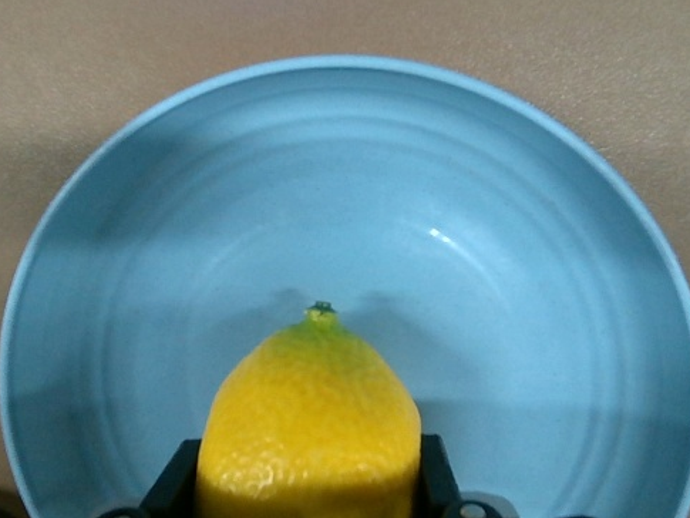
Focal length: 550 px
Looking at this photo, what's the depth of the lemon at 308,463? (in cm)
11.9 cm
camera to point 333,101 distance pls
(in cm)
14.8 cm
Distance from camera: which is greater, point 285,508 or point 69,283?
point 69,283
